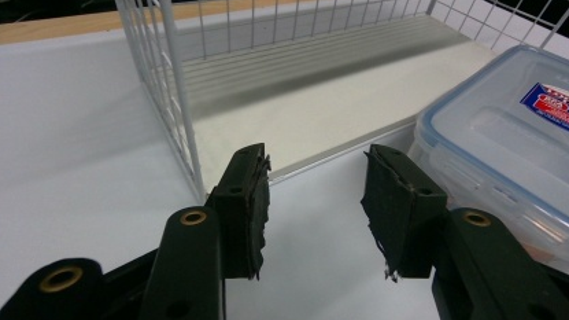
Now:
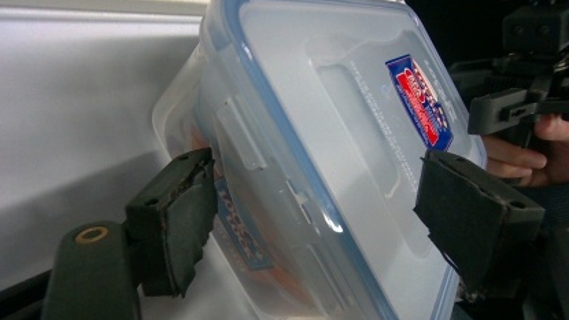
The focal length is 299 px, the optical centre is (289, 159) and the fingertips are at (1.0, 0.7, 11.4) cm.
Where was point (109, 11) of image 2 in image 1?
[353, 145]
